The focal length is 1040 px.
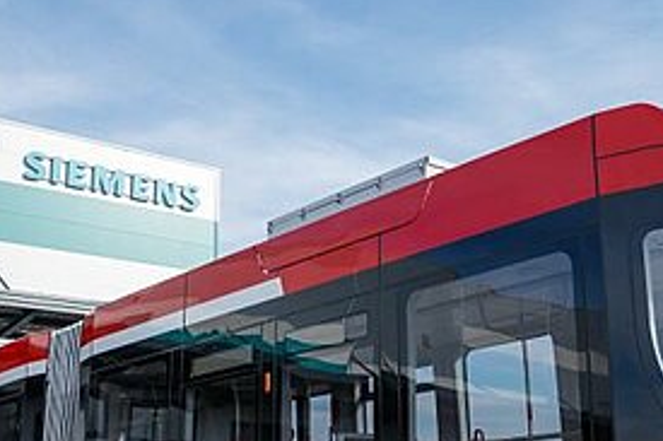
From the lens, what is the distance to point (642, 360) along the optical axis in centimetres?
515

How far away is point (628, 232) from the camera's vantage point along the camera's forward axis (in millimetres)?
5387

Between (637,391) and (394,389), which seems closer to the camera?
(637,391)

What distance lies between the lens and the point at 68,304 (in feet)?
75.0

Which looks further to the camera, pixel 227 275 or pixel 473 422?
pixel 227 275

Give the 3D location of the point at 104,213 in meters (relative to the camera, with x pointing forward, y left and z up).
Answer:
(27.98, 5.97, 0.17)

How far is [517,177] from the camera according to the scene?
20.3 ft

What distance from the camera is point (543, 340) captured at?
5.74 metres

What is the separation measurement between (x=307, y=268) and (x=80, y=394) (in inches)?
159

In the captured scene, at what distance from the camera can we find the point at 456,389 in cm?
618

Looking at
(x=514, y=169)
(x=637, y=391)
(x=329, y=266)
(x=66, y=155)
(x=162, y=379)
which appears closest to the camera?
(x=637, y=391)

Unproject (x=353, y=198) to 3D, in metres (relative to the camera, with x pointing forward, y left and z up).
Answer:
(7.95, -0.17, 0.16)

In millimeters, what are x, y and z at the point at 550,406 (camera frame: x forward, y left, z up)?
(5585, -1207, -1021)

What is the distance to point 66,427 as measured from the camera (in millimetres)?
10634

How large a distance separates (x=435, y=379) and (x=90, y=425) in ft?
16.4

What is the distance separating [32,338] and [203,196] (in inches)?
726

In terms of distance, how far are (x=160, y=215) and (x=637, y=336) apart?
24768 mm

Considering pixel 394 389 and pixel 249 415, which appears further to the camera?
pixel 249 415

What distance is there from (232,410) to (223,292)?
108cm

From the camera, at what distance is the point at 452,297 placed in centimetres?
638

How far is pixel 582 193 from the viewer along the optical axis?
570 centimetres

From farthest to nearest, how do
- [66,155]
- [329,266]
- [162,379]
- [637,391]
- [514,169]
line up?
[66,155] → [162,379] → [329,266] → [514,169] → [637,391]

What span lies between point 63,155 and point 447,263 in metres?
22.6
